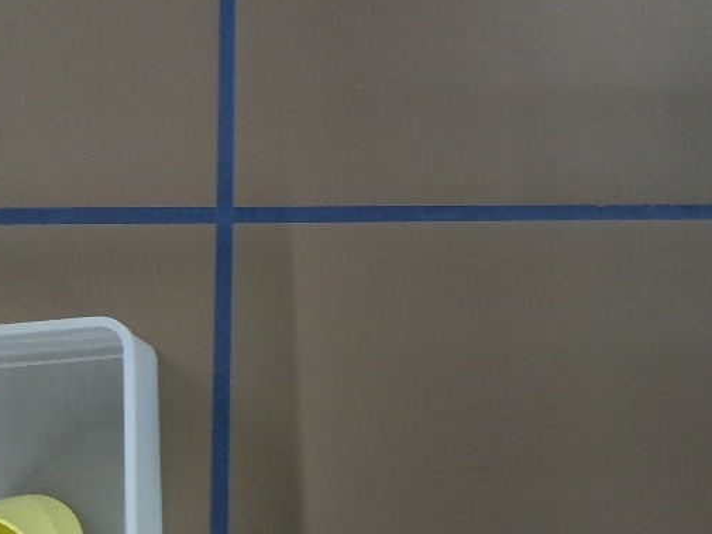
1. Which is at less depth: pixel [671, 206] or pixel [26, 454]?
pixel [26, 454]
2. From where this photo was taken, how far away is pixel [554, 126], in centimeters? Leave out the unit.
41.8
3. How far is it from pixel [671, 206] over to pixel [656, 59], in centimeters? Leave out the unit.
9.8
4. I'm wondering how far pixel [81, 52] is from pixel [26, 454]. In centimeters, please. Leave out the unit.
23.4
